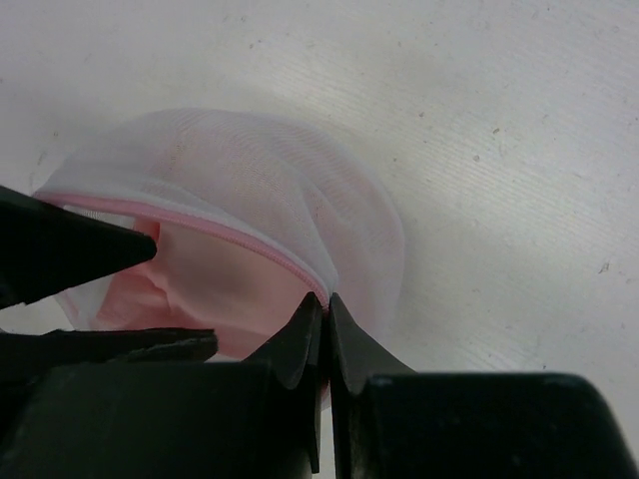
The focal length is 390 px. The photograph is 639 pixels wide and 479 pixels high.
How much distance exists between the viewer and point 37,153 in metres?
0.29

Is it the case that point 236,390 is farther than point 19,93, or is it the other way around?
point 19,93

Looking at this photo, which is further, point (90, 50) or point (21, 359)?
point (90, 50)

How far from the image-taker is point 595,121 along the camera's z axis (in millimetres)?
217

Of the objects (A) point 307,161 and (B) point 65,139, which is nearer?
(A) point 307,161

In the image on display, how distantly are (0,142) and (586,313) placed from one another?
0.43 metres

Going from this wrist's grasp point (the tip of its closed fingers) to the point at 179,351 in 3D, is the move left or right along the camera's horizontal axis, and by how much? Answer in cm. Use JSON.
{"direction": "left", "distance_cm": 5.4}

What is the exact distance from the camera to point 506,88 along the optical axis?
0.737 ft

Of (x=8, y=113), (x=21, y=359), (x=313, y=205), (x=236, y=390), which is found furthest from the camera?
(x=8, y=113)

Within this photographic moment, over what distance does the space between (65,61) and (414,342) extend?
0.32 meters

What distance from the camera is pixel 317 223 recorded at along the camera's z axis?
220 mm

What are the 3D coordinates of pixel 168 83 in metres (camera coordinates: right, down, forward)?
(-0.109, -0.112, 0.267)

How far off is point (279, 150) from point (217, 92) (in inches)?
2.83

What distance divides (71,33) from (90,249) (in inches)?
8.12

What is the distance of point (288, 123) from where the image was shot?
24.8cm

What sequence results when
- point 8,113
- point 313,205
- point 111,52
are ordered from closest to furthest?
point 313,205, point 111,52, point 8,113

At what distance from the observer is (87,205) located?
17.3 cm

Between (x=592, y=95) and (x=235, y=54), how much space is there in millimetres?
216

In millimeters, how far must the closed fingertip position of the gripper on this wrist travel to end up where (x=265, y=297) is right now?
85

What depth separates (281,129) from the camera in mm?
242

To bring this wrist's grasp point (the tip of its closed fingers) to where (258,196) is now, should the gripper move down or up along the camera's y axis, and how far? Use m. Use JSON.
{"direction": "up", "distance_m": 0.044}

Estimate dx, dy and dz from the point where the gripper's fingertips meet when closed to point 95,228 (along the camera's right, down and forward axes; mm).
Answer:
(-97, -25, 15)

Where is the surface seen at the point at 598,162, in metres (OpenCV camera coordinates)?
(0.153, -0.047, 0.219)

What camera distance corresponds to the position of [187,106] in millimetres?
266

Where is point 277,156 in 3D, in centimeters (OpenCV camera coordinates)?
(-2.9, -5.2, 22.6)

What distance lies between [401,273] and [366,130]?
0.09 m

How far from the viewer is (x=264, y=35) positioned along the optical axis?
0.25 m
